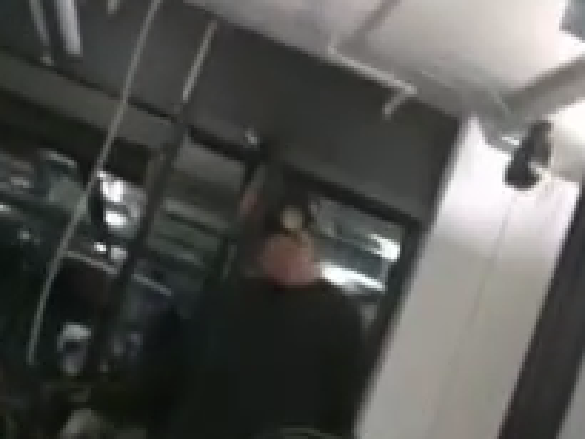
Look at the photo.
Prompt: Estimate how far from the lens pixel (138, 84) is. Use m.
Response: 4.83

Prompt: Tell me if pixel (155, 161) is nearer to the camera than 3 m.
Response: No

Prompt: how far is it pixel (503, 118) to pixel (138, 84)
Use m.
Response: 1.87

